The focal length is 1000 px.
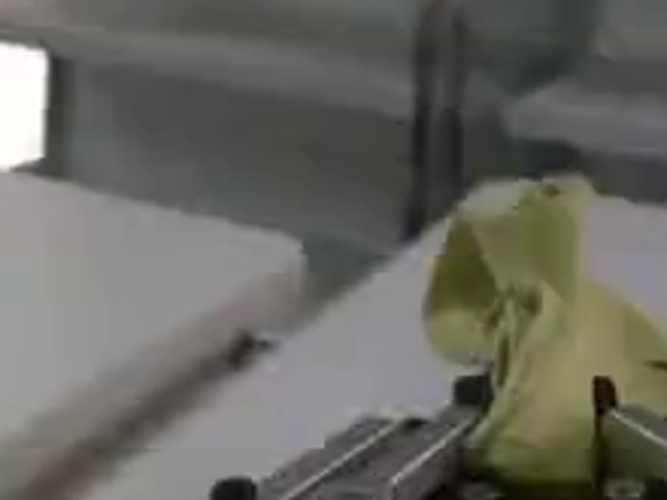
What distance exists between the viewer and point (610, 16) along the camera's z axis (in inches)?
53.86

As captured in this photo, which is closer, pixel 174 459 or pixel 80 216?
pixel 174 459

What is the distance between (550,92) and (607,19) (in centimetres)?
26.1

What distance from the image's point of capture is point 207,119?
172.9cm

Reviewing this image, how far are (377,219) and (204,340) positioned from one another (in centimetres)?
119.3

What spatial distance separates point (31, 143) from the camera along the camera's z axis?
83.67 inches

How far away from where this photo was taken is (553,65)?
1296 millimetres

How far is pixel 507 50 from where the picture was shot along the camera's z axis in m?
1.143

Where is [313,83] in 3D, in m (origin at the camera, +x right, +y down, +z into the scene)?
(-0.020, -0.203, 1.212)

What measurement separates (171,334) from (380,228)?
3.972 feet

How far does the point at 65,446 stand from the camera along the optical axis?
15.17 inches

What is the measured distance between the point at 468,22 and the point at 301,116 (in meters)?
0.633

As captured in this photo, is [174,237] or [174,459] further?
[174,237]

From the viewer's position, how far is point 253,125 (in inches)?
66.54

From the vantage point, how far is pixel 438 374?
41.9 centimetres

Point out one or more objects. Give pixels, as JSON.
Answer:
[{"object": "cloth", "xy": [541, 334]}]

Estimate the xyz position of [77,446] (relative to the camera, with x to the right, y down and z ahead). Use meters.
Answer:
(-0.091, 0.070, 0.391)
